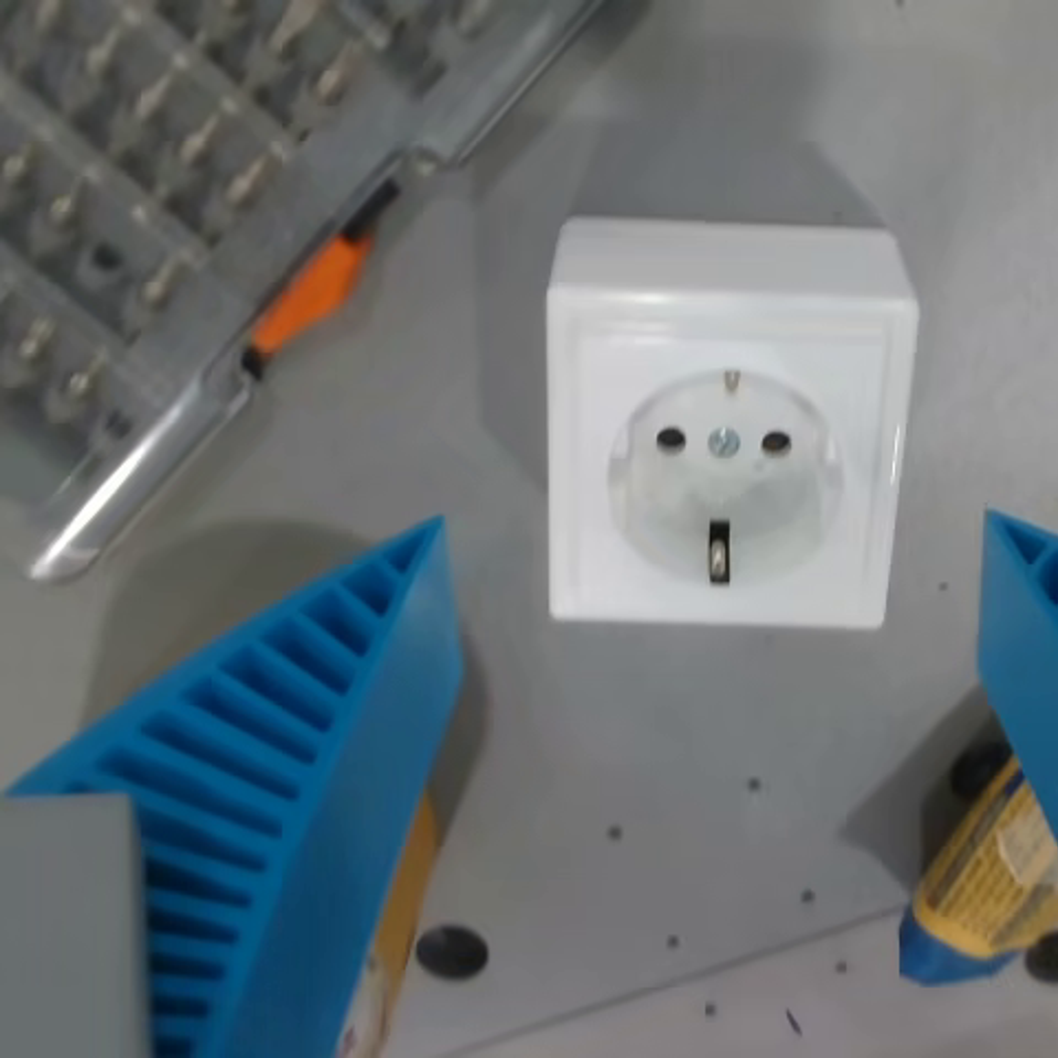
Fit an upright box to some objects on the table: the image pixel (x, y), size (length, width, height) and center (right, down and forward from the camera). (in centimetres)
1. white power socket: [728, 404]; [6.1, 5.9, 5.1]; [3.6, -2.2, 24.3] cm

